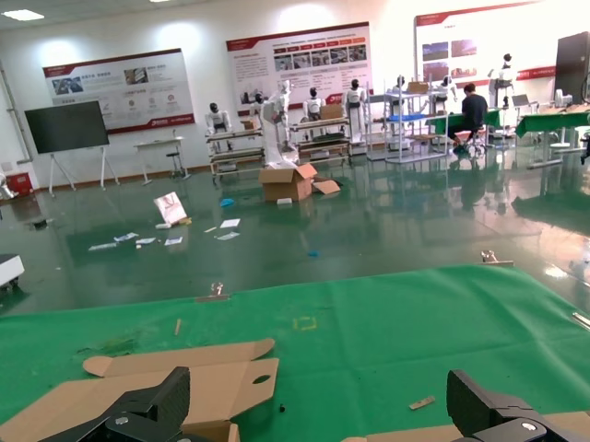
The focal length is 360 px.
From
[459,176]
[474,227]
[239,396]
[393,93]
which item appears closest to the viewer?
[239,396]

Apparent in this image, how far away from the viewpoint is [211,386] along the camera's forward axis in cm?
47.6

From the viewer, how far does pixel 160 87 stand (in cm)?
637.3

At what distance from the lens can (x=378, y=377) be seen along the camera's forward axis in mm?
483

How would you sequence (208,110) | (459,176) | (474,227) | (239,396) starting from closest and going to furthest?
(239,396)
(474,227)
(459,176)
(208,110)

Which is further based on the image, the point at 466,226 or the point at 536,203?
the point at 536,203

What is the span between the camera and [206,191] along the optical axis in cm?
573.5

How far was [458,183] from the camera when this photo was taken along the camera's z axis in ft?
15.878

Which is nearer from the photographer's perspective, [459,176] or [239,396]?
[239,396]

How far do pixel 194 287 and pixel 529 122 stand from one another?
4.105 m

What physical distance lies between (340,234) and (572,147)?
457.2 centimetres

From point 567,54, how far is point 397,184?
13.884ft

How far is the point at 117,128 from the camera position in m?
6.484

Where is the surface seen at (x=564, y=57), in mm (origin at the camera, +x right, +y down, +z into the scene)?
(4670, -2899, 6233)

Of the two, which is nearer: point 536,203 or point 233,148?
point 536,203

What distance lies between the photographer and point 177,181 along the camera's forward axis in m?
6.591

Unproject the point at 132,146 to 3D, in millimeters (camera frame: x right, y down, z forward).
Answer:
(-3067, -1426, 6692)

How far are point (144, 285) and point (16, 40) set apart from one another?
5910 millimetres

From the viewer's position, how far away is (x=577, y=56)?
599.1cm

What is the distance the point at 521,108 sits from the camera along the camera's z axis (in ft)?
20.286

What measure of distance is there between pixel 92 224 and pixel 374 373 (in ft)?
15.787

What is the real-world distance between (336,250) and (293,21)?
499.3cm

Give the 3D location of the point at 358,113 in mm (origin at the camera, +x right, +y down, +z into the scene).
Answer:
(1138, -2044, 6720)
